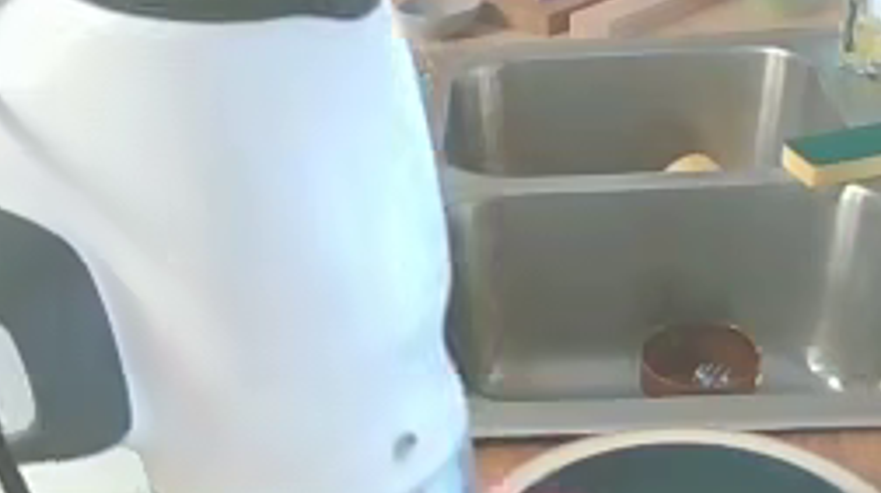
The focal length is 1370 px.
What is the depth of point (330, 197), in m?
0.293
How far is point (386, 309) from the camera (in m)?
0.314
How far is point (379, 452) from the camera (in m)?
0.336
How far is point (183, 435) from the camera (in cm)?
33.5
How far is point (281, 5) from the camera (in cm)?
28.1
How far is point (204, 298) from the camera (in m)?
0.302
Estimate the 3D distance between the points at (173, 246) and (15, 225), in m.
0.036
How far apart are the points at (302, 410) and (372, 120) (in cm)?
7.0
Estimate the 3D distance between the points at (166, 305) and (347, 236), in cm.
4.4
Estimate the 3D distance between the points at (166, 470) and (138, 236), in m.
0.072
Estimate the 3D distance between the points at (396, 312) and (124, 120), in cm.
7.5
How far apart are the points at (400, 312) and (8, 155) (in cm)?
9.4
